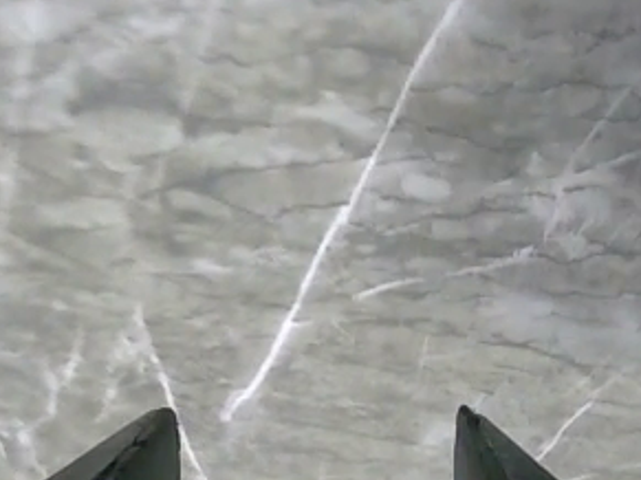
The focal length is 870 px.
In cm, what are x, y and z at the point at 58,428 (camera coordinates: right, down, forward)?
(-9.1, 6.5, 29.7)

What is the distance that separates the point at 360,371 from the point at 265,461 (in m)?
0.06

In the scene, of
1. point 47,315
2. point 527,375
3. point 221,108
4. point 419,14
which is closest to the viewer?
point 419,14

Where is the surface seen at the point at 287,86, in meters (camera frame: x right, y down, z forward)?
(-0.006, -0.030, 0.176)

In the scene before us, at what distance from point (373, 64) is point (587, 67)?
0.04 m

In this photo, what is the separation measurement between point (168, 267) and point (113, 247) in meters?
0.01

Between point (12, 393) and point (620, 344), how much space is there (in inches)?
7.81

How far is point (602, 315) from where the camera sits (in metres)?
0.19

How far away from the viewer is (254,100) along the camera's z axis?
18.0 centimetres

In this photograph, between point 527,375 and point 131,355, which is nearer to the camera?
point 527,375

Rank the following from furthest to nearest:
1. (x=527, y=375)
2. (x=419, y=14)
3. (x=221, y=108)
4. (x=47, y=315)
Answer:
(x=47, y=315)
(x=527, y=375)
(x=221, y=108)
(x=419, y=14)

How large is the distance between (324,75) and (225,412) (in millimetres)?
125

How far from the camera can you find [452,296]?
0.654 ft

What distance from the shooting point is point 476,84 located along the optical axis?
162mm

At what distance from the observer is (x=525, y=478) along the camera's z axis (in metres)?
0.11

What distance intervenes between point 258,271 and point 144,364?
0.204ft

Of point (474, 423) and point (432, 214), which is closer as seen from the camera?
point (474, 423)

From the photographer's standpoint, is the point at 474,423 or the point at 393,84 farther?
the point at 393,84

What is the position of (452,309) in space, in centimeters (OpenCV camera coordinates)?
(3.1, 1.6, 20.2)

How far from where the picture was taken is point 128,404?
27.2 cm

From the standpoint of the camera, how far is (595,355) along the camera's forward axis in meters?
0.20

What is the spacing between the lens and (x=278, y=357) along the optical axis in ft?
0.77

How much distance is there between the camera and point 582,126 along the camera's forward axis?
16.1 centimetres
